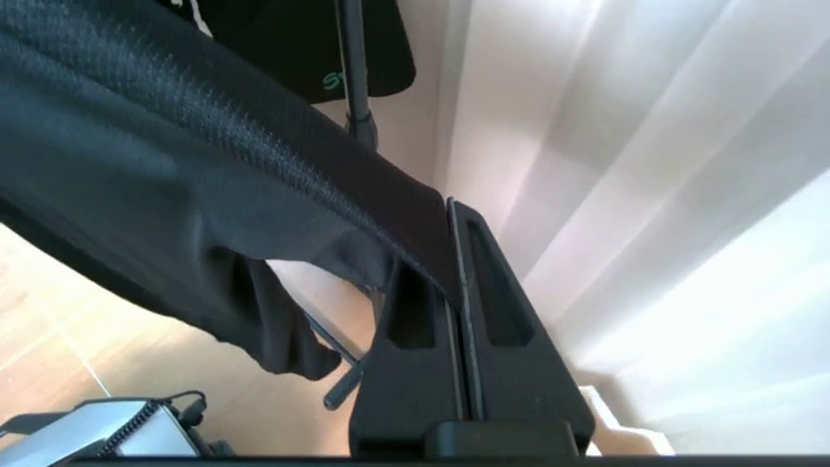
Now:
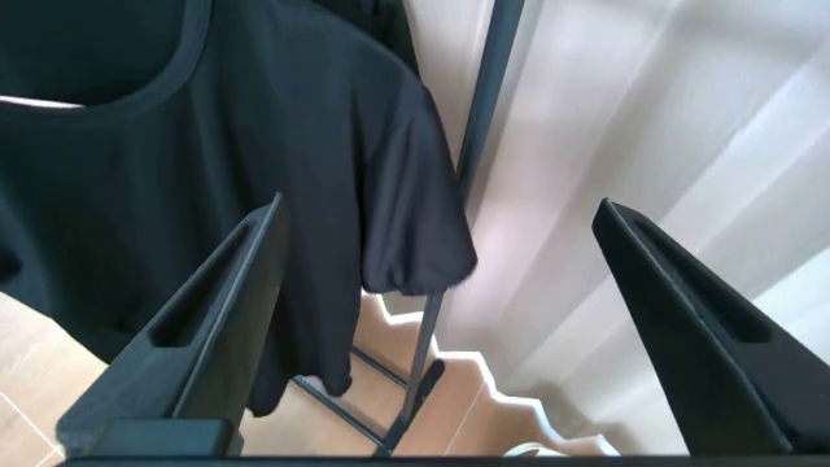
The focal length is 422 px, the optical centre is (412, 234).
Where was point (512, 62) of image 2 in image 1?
out of view
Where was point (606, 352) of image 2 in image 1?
[595, 293]
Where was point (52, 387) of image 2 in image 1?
[59, 273]
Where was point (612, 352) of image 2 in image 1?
[601, 293]
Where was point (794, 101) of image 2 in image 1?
out of view
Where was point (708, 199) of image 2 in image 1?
[719, 89]
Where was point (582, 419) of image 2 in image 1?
[569, 367]
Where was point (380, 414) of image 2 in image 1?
[360, 336]
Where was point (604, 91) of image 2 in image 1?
out of view
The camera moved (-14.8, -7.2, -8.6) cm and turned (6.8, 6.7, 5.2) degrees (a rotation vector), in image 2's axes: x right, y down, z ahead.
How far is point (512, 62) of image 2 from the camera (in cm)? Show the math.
Match in image 1: out of view, so can't triangulate
Depth by eye ~ 58.6 cm
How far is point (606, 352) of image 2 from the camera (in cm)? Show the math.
Match in image 1: (595, 293)
Lens distortion: small
Corrected for the turn = (595, 293) rotated by (-6.8, -6.7, -5.2) degrees = (549, 327)
Disparity in x = 549 - 606 = -57 px
Pixels from centre = 549 - 412 = 137 px
Depth = (focal length * move right - pixels from centre * move ahead) / disparity = (422 * (-14.8) - 137 * (-8.6)) / (-57) = (-6245.6 - (-1178.2)) / (-57) = -5067.4 / (-57) = 88.9 cm
